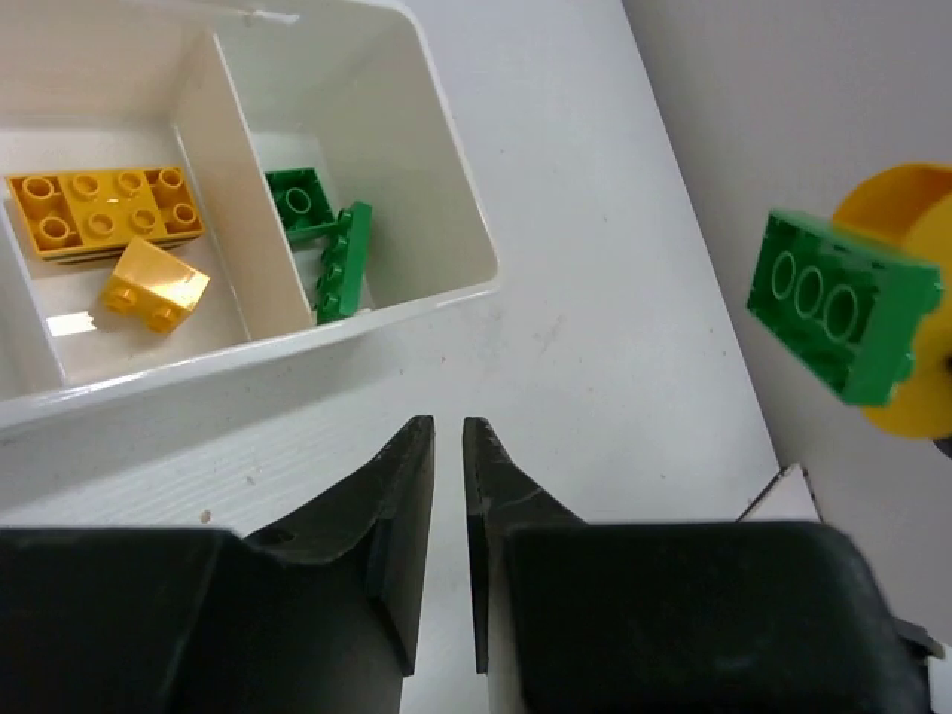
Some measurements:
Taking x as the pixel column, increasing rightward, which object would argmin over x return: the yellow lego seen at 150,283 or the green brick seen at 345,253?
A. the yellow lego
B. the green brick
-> A.
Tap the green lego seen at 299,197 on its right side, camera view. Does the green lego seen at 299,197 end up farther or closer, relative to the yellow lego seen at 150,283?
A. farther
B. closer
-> B.
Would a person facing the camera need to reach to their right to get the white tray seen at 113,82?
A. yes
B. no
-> A.
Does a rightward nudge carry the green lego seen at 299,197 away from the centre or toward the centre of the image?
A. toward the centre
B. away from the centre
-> A.
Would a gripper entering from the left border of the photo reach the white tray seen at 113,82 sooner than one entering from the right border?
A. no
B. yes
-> B.
